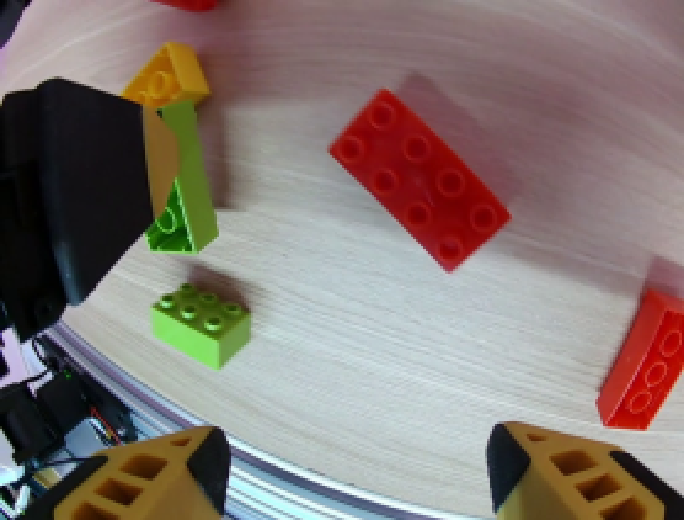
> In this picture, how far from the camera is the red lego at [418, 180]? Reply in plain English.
The depth is 4.6 inches.
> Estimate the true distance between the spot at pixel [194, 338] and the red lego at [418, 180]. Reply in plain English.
They're about 4.9 inches apart.
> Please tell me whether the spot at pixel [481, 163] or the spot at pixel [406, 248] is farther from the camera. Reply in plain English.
The farther one is the spot at pixel [406, 248].
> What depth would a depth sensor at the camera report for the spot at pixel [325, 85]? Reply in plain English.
The depth is 5.3 inches.
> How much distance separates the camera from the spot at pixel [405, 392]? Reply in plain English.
The depth is 6.8 inches.
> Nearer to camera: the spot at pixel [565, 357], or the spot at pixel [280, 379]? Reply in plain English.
The spot at pixel [565, 357] is nearer.
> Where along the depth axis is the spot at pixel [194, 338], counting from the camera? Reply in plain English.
Depth: 6.3 inches.
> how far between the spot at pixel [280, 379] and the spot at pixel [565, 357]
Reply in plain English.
It's about 5.9 inches.
